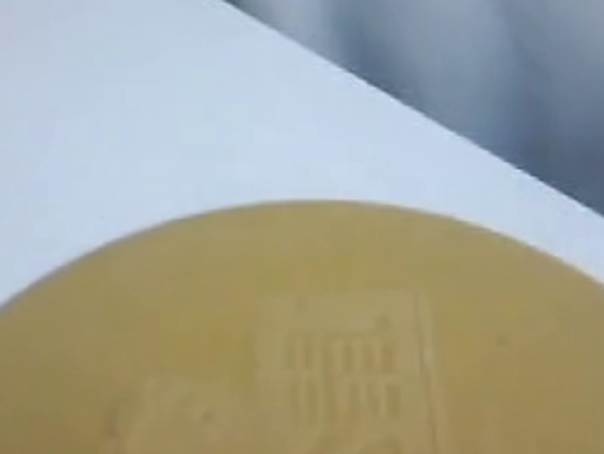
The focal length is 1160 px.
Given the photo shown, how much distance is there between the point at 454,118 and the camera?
0.775m

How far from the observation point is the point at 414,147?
70.9cm

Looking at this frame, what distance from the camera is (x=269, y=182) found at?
699 mm

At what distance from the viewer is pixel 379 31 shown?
76.6 cm

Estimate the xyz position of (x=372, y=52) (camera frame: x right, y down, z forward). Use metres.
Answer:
(0.048, -0.118, 0.789)

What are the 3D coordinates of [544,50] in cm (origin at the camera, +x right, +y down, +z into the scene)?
(14.0, -10.2, 67.6)

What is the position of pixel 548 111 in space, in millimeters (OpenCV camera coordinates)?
(150, -70, 710)

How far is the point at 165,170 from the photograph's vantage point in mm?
719

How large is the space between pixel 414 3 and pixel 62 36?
26.0 cm

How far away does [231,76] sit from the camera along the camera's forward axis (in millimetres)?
774

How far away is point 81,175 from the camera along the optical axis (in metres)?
0.725

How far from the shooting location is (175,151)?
73.0cm

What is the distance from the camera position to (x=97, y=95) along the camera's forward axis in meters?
0.777
